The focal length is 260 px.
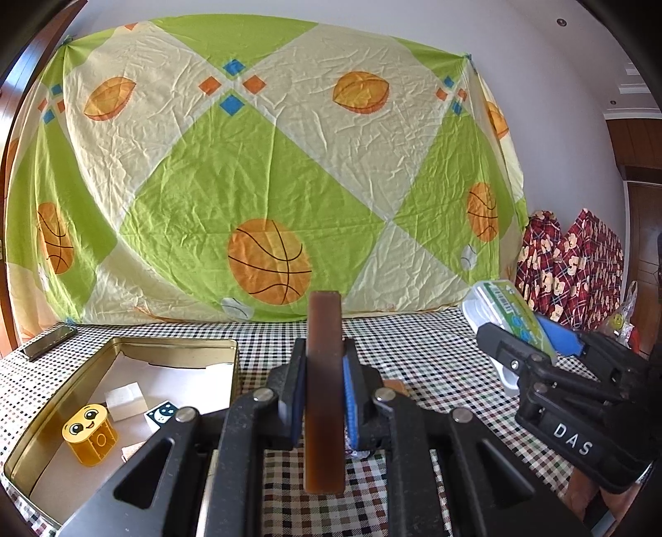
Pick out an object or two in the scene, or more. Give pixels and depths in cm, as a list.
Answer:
- checked tabletop (418,351): 38.9 cm

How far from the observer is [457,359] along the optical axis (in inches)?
14.04

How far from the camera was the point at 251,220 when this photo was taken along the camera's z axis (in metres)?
0.424

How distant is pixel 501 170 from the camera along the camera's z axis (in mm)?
569

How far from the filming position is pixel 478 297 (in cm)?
14.0

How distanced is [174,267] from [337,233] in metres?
0.315

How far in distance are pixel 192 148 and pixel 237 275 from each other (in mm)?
254

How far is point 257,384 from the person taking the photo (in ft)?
0.968

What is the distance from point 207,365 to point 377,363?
0.792 feet

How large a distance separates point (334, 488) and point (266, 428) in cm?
4.5

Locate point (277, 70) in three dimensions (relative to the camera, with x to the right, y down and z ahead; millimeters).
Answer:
(-94, -430, 370)

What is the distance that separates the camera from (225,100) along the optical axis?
35.9 cm

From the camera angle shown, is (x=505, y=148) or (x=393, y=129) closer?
(x=393, y=129)

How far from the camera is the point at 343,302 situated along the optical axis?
1.652 feet

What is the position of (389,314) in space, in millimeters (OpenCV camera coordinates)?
(145, 72, 544)

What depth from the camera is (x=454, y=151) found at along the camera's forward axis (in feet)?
1.660

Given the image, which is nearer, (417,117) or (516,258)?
(417,117)

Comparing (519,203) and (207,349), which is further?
(519,203)
